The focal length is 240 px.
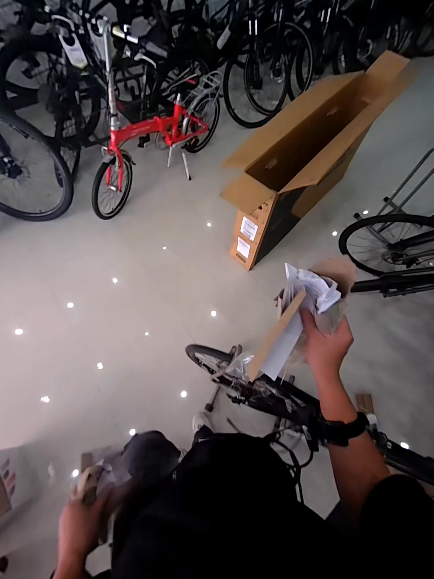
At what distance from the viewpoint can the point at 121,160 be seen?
1.620 m

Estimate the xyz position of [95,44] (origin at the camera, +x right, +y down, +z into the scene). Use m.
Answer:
(-0.596, -1.198, 1.191)

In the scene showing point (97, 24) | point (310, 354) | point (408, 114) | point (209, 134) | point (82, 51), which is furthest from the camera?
point (209, 134)

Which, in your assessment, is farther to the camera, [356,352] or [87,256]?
[87,256]

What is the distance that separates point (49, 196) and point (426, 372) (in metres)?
3.268

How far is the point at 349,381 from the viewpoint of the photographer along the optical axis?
1717mm

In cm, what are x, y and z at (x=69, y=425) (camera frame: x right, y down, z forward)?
(-87.7, 81.3, 144.9)

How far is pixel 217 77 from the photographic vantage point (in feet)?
7.185

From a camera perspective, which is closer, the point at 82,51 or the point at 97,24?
the point at 97,24

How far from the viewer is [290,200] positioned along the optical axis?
147.8 centimetres

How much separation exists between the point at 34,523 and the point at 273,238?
80.51 inches

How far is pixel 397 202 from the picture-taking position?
1780mm

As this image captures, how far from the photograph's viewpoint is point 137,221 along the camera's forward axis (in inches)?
83.88

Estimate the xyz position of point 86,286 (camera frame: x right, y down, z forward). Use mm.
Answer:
(-1222, -26, 2275)

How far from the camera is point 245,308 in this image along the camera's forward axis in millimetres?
1711

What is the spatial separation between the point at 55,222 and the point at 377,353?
8.681 feet

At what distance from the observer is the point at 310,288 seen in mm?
425

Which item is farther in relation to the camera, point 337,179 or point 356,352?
point 337,179

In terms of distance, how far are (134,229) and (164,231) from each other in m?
0.272

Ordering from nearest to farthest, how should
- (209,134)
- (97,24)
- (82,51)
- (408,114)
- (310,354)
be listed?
(310,354) → (97,24) → (82,51) → (408,114) → (209,134)

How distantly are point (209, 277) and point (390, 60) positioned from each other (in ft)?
6.178

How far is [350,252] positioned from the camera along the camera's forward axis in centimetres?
169.2

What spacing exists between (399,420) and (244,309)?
1.181 meters
